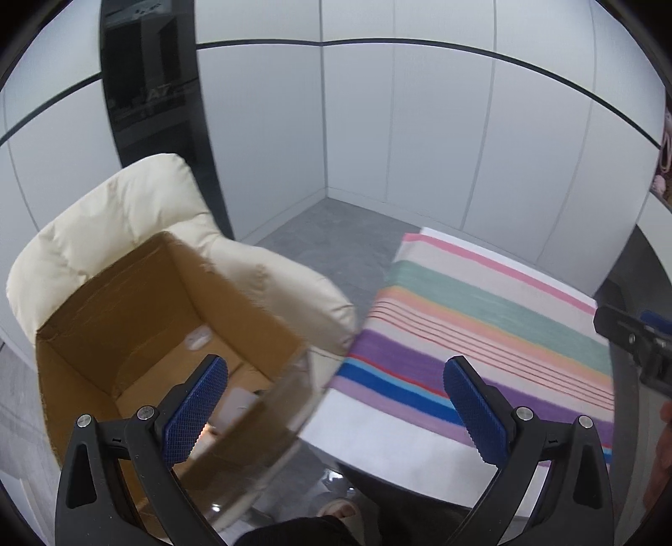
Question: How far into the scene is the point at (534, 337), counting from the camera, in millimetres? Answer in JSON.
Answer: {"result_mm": 372}

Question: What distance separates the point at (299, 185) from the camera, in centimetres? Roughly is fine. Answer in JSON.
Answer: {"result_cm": 142}

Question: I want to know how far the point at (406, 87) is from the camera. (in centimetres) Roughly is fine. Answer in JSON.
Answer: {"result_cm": 93}

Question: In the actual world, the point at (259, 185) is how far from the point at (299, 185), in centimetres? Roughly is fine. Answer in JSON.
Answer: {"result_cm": 31}

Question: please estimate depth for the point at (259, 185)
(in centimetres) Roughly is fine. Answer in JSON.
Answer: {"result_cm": 117}

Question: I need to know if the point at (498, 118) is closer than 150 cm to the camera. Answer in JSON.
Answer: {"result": true}

